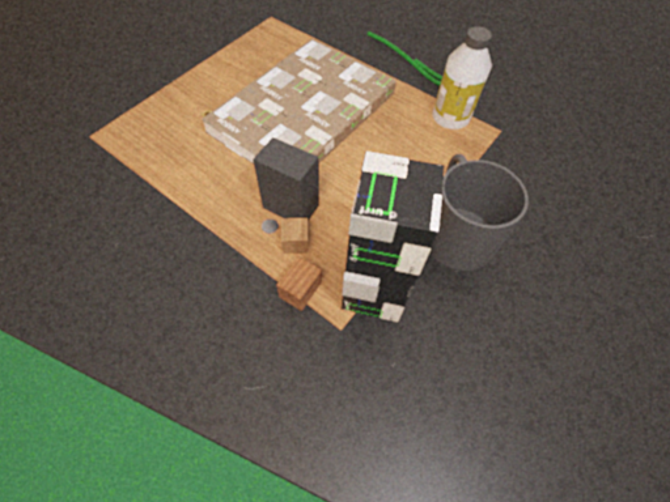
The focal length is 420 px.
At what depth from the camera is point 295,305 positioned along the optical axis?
1.556ft

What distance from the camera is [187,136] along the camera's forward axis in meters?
0.606

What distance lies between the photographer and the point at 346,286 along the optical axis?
425 millimetres

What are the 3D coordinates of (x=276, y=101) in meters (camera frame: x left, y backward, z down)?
(0.087, -0.611, -0.223)

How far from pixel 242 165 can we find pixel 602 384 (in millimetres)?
503

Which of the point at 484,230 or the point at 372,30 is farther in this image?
the point at 372,30

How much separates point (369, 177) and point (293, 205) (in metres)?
0.184

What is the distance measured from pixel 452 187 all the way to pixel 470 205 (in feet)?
0.168

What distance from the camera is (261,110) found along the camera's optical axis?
0.601 meters

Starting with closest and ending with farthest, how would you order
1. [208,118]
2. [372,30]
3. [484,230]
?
[484,230]
[208,118]
[372,30]

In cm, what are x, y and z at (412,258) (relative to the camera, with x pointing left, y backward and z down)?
(-6.4, -34.9, 0.6)

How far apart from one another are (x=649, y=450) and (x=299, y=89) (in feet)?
1.978

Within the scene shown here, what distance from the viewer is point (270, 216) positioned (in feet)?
1.774

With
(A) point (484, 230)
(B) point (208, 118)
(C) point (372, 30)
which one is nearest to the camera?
(A) point (484, 230)

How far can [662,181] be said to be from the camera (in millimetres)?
588

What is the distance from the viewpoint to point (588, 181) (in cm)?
58.5

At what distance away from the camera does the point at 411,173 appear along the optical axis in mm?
335

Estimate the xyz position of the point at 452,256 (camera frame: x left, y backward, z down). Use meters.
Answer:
(-0.136, -0.491, 0.006)

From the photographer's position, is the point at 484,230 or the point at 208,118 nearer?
the point at 484,230

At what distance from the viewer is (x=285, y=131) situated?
1.908 ft

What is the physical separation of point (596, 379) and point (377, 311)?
0.238m

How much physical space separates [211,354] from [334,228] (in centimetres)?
21.1
